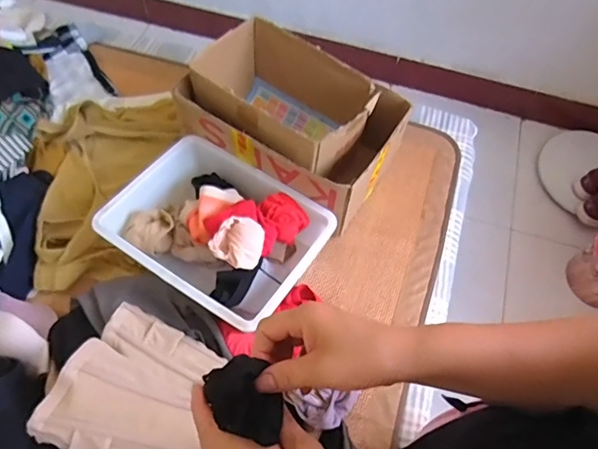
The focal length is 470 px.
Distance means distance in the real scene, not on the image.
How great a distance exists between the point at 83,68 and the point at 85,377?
0.78m

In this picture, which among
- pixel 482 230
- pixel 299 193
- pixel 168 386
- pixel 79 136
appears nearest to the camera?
pixel 168 386

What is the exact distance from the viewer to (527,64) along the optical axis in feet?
5.49

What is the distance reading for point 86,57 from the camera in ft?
3.78

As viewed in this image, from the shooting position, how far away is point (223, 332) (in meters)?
0.83

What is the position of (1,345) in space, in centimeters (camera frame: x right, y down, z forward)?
(-48.9, 19.8, 78.4)

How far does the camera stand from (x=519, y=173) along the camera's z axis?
5.114 feet

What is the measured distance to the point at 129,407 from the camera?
689mm

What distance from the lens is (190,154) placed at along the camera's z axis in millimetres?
954

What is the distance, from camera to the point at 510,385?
35.4 cm

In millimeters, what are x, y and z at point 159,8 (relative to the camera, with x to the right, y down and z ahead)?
(-526, -816, 1792)

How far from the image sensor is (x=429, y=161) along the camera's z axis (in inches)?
40.86

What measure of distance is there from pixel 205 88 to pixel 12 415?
0.62m

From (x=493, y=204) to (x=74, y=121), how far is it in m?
1.23

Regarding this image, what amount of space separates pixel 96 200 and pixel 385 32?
1179mm

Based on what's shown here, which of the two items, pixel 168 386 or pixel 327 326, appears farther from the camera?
pixel 168 386

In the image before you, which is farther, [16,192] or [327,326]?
[16,192]

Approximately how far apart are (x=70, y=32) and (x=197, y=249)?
0.73 m

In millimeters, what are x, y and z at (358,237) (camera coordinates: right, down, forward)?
(123, 27, 970)

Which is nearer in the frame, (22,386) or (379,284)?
(22,386)

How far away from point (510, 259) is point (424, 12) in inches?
34.56

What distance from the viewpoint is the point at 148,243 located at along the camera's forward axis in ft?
2.81

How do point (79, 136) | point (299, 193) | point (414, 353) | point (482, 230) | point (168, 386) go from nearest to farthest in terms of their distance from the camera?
point (414, 353), point (168, 386), point (299, 193), point (79, 136), point (482, 230)
